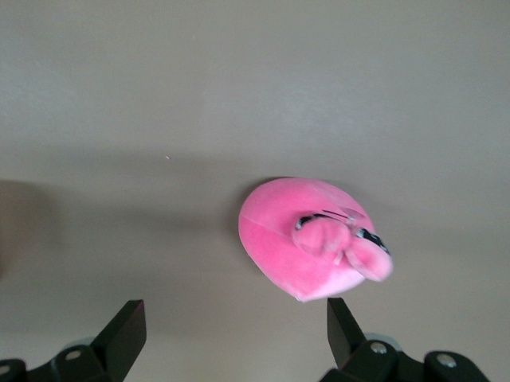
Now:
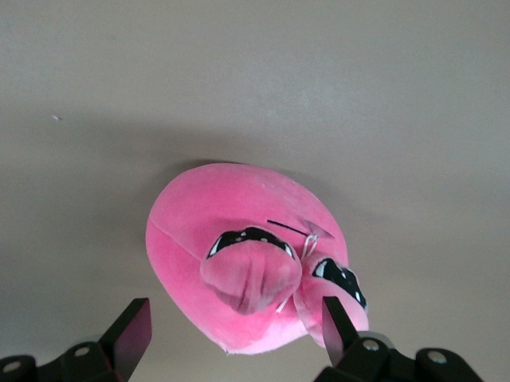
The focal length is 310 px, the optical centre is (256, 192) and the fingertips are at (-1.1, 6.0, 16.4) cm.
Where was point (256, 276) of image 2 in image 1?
[328, 234]
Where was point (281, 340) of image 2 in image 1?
[339, 284]
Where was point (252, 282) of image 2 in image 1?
[326, 238]
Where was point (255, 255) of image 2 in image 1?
[324, 225]
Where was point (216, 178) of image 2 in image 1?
[285, 187]
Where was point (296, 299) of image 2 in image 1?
[348, 251]
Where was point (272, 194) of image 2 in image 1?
[322, 194]
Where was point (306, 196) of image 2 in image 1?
[343, 194]
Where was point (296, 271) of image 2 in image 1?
[347, 233]
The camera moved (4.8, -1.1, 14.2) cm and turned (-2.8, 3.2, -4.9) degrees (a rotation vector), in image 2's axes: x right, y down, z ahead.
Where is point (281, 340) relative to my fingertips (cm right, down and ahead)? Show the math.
Match in image 1: (339, 284)
Lens distortion: small
Without the rotation = (339, 284) rotated by (2.8, -3.2, 4.9) degrees = (312, 273)
Shift in y = 273 - 340 = -67 px
Pixels from centre = 273 - 192 = 81 px
Depth = (focal length * move down - pixels from centre * move ahead) / shift = (310 * (-1.1) - 81 * 14.2) / (-67) = (-341 - 1150.2) / (-67) = -1491.2 / (-67) = 22.3 cm
Right of the camera = (x - centre x) * depth / focal length = (281 - 256) * 22.3 / 310 = 1.8 cm
Down from the camera = (y - centre y) * depth / focal length = (340 - 192) * 22.3 / 310 = 10.6 cm
Offset = (right, down, depth) - fingertips = (1.8, 10.6, 22.3) - (-1.1, 6.0, 16.4) = (2.9, 4.6, 5.9) cm
Between the fingers? no
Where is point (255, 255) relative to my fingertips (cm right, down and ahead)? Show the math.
Match in image 1: (324, 225)
Lens distortion: small
Without the rotation = (324, 225) rotated by (2.8, -3.2, 4.9) degrees = (303, 214)
Shift in x = 303 - 255 = 48 px
Pixels from centre = 303 - 256 = 47 px
Depth = (focal length * move right - pixels from centre * move ahead) / shift = (310 * 4.8 - 47 * 14.2) / 48 = (1488 - 667.4) / 48 = 820.6 / 48 = 17.1 cm
Right of the camera = (x - centre x) * depth / focal length = (255 - 256) * 17.1 / 310 = -0.1 cm
Down from the camera = (y - centre y) * depth / focal length = (255 - 192) * 17.1 / 310 = 3.5 cm
Offset = (right, down, depth) - fingertips = (-0.1, 3.5, 17.1) - (-1.1, 6.0, 16.4) = (1.0, -2.5, 0.7) cm
Between the fingers? no
